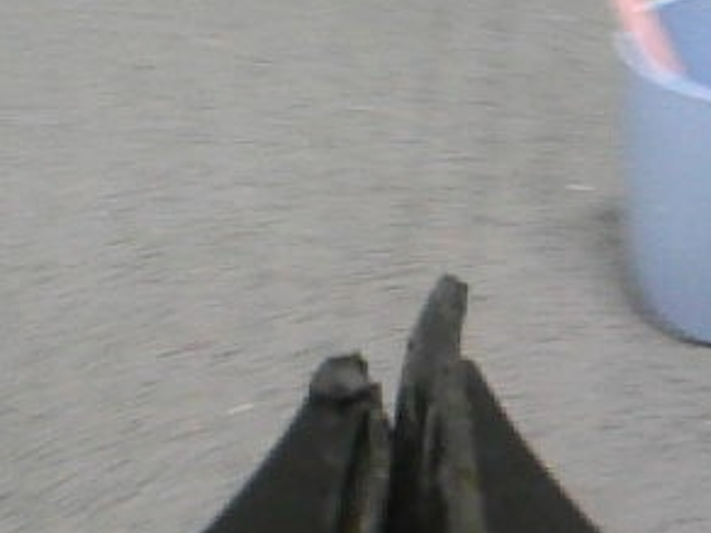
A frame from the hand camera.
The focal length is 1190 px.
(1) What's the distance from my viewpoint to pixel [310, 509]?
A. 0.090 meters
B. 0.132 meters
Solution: A
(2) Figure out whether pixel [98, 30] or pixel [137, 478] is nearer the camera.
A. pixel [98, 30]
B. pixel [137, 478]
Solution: B
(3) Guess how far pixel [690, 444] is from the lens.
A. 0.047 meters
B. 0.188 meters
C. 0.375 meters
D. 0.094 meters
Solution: C
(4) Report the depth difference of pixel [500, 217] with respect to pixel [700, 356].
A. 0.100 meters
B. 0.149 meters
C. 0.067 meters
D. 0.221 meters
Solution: C
